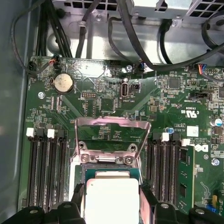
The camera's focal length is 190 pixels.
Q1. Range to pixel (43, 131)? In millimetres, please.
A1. 180

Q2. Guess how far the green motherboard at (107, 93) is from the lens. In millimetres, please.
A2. 207

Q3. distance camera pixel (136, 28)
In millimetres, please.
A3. 231

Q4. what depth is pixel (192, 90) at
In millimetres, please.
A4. 216

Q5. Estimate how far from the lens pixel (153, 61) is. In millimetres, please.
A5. 229

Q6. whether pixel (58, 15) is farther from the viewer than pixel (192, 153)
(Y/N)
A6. Y

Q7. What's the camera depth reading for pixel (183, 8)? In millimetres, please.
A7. 134

